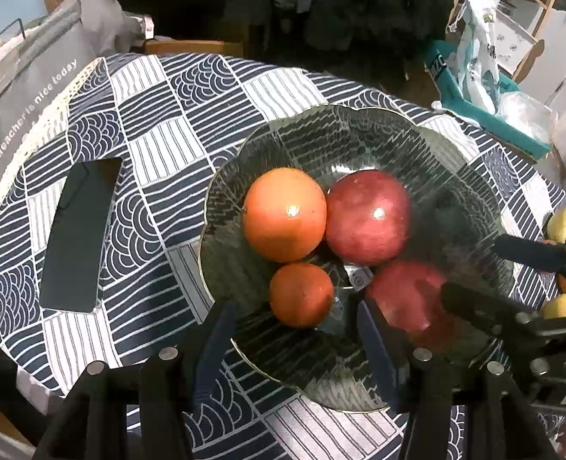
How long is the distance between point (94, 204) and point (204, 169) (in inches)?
4.57

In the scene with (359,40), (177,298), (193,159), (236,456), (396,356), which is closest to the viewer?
(396,356)

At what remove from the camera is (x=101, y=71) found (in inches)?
10.49

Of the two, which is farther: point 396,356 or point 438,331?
point 438,331

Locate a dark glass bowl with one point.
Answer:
[381, 133]

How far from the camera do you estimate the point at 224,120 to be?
0.258 metres

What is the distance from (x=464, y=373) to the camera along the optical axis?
6.1 cm

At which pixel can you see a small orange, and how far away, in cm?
(300, 293), 15.4 cm

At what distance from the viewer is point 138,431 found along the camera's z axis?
127mm

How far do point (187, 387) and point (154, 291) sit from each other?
0.142 metres

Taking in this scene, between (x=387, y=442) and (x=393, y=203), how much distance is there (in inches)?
6.83

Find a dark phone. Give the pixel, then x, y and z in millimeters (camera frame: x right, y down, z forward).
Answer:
[81,237], at (-185, 6, 190)

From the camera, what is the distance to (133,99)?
0.260m

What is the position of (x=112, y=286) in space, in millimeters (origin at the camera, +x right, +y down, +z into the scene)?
(-142, 46, 183)

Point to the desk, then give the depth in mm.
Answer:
[159,184], 227 mm

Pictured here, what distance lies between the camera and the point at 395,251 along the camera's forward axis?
15.9 cm

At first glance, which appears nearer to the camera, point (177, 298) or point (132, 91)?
point (177, 298)

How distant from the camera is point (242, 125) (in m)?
0.256

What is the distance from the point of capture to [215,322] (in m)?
0.093

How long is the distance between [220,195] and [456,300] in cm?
16.6

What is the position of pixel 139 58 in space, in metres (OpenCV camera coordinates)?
(-0.205, -0.242, 0.272)
